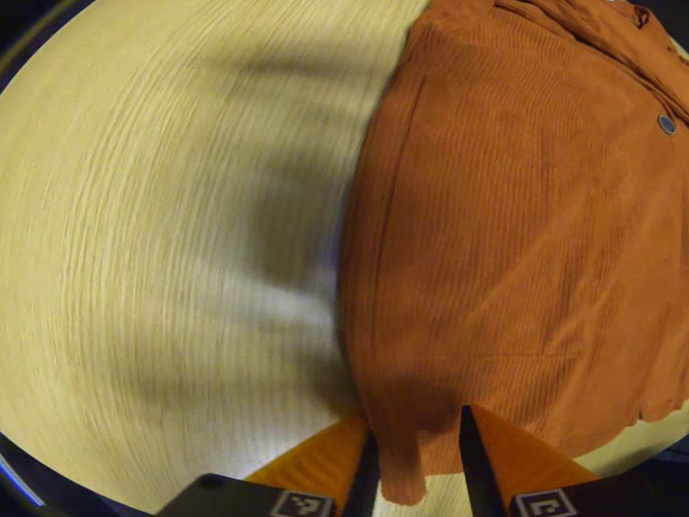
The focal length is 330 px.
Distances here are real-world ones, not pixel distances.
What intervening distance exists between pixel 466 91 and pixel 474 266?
92mm

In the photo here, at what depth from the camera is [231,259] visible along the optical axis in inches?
5.06

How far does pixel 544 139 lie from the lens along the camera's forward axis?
0.402 feet

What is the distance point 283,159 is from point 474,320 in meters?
0.11

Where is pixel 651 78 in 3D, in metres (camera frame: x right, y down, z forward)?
(0.217, -0.173, 0.129)

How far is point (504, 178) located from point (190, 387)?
0.564ft

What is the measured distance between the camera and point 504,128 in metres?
0.12

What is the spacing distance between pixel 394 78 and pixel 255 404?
0.579 ft

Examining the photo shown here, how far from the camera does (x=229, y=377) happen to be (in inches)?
5.06

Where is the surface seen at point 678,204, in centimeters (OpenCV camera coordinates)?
(22.9, -5.2, 13.8)

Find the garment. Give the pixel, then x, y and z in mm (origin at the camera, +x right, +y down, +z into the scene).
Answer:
[532, 244], at (78, -8, 121)

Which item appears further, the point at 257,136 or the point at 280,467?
the point at 257,136

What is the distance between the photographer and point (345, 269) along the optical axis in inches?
4.90

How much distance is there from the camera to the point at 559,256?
12.5 centimetres

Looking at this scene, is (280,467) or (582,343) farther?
(582,343)

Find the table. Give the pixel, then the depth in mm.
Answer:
[163,212], 128 mm

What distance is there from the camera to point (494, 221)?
120 millimetres

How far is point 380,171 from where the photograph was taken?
12.4cm
